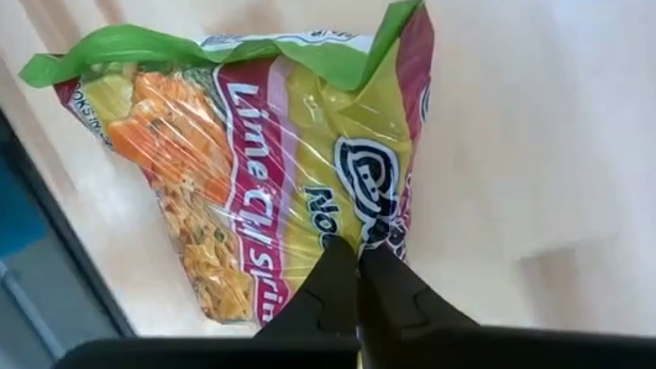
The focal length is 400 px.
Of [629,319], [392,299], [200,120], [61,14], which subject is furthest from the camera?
[61,14]

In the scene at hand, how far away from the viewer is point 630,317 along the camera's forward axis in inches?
6.94

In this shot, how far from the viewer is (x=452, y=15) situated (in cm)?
15.9

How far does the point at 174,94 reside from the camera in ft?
0.345

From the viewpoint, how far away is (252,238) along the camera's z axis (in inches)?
4.81

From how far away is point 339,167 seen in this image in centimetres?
9.6

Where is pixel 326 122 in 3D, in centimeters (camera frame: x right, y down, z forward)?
(0.0, -1.4, 9.1)

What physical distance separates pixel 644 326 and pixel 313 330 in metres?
0.184

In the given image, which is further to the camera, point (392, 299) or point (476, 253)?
point (476, 253)

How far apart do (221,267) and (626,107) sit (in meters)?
0.159

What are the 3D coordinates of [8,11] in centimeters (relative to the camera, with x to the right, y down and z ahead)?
(-17.4, -9.4, 20.9)

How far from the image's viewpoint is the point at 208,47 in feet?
0.325

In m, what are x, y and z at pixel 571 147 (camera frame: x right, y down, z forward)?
(0.096, -0.015, 0.163)

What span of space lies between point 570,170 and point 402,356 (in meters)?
0.139

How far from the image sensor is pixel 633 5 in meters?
0.145

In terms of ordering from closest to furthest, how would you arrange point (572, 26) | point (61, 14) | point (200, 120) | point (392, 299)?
point (392, 299), point (200, 120), point (572, 26), point (61, 14)

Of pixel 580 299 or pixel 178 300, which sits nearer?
pixel 580 299

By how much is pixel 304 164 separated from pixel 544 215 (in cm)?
12.2

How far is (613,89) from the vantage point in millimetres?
154

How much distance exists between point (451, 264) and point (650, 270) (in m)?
0.077

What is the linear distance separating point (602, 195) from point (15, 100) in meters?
0.305

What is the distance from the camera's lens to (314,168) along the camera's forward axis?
0.327 ft

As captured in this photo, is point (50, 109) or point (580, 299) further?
point (50, 109)
